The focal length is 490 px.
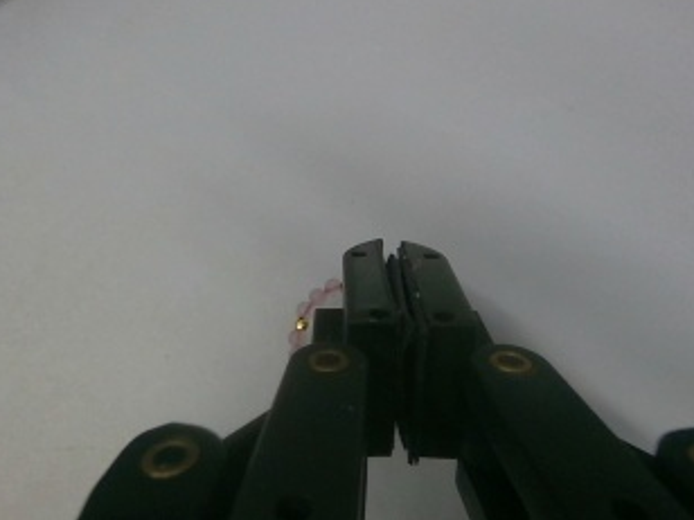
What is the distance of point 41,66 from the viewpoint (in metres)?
0.184

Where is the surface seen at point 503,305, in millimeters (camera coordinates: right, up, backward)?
(42, -12, -131)

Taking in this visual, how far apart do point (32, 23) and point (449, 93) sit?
0.555 ft

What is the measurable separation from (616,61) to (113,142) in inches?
6.84

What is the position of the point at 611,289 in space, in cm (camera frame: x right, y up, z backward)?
(7.1, -0.8, -13.1)

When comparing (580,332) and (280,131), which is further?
(280,131)

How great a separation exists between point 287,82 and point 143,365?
0.348 feet

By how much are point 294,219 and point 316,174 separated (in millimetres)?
17

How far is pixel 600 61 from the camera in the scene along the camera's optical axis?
168mm

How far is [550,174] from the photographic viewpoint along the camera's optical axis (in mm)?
149

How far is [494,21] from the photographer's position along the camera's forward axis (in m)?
0.180

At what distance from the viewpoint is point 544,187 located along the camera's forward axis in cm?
14.7

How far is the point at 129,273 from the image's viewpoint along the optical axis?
142 millimetres

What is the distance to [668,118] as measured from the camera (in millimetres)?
156

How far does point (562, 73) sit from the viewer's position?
0.167m

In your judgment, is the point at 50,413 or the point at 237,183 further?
the point at 237,183

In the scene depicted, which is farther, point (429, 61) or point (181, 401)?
point (429, 61)

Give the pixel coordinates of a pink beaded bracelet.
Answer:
(307, 311)
